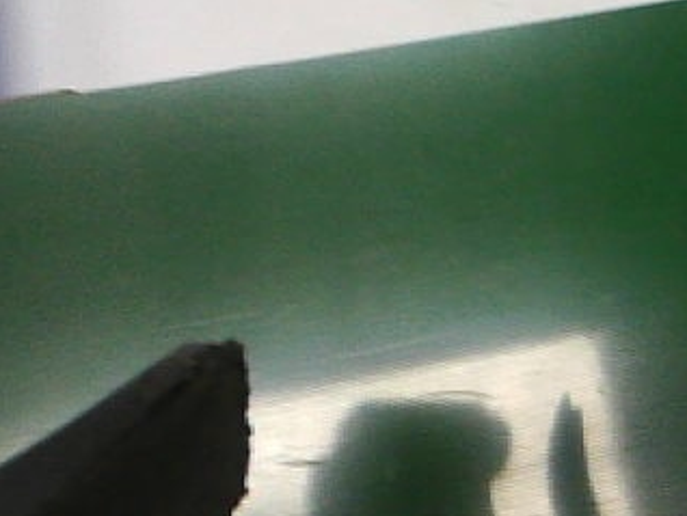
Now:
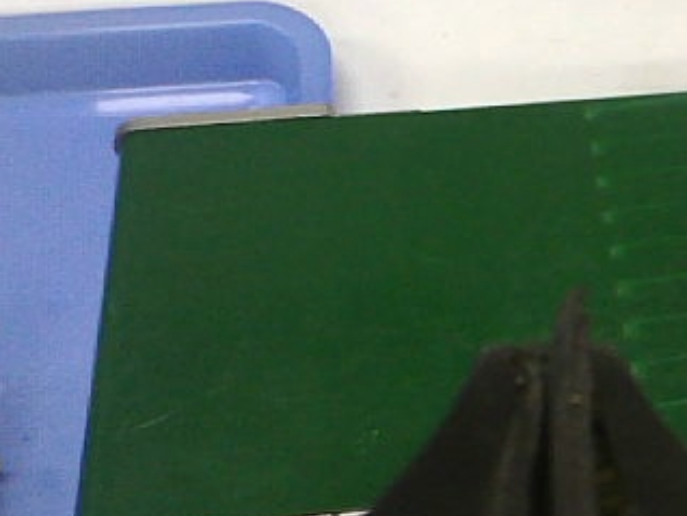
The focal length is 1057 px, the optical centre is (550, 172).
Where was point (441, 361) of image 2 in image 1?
hidden
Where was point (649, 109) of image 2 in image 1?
[420, 65]
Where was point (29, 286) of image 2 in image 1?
out of view
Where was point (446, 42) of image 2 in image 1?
out of view
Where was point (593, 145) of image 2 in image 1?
[337, 133]
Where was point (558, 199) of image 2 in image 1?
[287, 228]
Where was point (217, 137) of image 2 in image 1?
out of view
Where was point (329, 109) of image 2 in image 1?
out of view
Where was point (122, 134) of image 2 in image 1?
out of view
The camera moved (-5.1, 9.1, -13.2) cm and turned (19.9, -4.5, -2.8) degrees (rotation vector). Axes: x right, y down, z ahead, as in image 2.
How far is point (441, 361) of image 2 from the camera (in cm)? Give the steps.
In image 1: hidden, so can't triangulate
Depth ≈ 34.4 cm
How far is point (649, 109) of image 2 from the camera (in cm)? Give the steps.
In image 1: (420, 65)
Lens distortion: small
Without the rotation = (420, 65) rotated by (-19.9, 4.5, 2.8) degrees = (499, 433)
Parallax in y = 433 - 109 = 324 px
Pixels from centre = 433 - 172 = 261 px
Depth = (focal length * move down - pixels from centre * move ahead) / parallax = (1057 * 9.1 - 261 * (-13.2)) / 324 = (9618.7 - (-3445.2)) / 324 = 13063.9 / 324 = 40.3 cm
